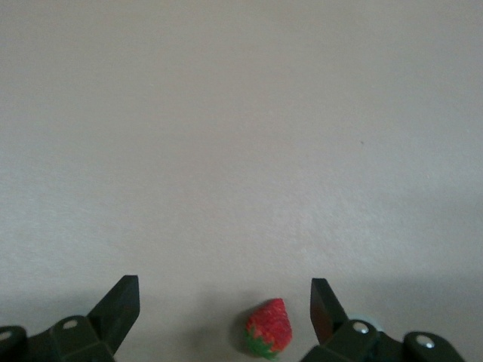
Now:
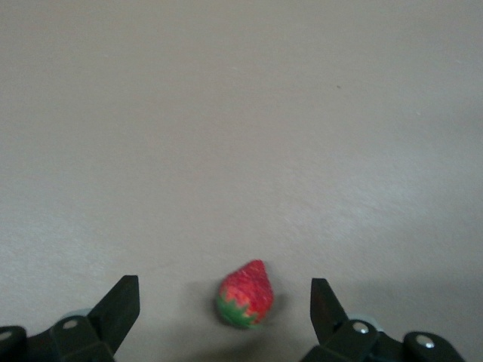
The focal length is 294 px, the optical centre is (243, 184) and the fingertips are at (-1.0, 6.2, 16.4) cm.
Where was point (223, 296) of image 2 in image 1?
[251, 333]
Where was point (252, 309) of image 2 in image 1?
[275, 346]
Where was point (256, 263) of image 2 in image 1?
[278, 302]
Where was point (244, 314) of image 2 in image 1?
[268, 350]
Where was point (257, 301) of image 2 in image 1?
[280, 339]
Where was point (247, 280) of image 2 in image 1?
[272, 321]
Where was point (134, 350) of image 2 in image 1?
out of view
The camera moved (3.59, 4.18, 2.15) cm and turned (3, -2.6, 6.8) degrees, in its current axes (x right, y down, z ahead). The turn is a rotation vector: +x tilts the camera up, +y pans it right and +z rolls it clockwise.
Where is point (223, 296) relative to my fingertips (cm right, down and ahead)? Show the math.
Match in image 1: (251, 333)
Lens distortion: small
Corrected for the turn = (251, 333) rotated by (-3, 2.6, -6.8) degrees = (284, 351)
Shift in x = 284 - 223 = 61 px
Pixels from centre = 284 - 243 = 41 px
Depth = (focal length · move right - pixels from centre · move ahead) / shift = (294 · 3.59 - 41 · 2.15) / 61 = (1055.46 - 88.15) / 61 = 967.31 / 61 = 15.9 cm
Right of the camera = (x - centre x) · depth / focal length = (223 - 243) · 15.9 / 294 = -1.1 cm
Down from the camera = (y - centre y) · depth / focal length = (296 - 184) · 15.9 / 294 = 6.1 cm
From the fingertips = (right, down, depth) - fingertips = (-1.1, 6.1, 15.9) - (-1.0, 6.2, 16.4) = (-0.1, -0.1, -0.5) cm
Between the fingers? yes
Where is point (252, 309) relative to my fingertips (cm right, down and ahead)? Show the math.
Match in image 1: (275, 346)
Lens distortion: small
Corrected for the turn = (275, 346) rotated by (-3, 2.6, -6.8) degrees = (310, 362)
Shift in x = 310 - 252 = 58 px
Pixels from centre = 310 - 243 = 67 px
Depth = (focal length · move right - pixels from centre · move ahead) / shift = (294 · 3.59 - 67 · 2.15) / 58 = (1055.46 - 144.05) / 58 = 911.41 / 58 = 15.7 cm
Right of the camera = (x - centre x) · depth / focal length = (252 - 243) · 15.7 / 294 = 0.5 cm
Down from the camera = (y - centre y) · depth / focal length = (309 - 184) · 15.7 / 294 = 6.7 cm
From the fingertips = (right, down, depth) - fingertips = (0.5, 6.7, 15.7) - (-1.0, 6.2, 16.4) = (1.5, 0.5, -0.7) cm
Between the fingers? yes
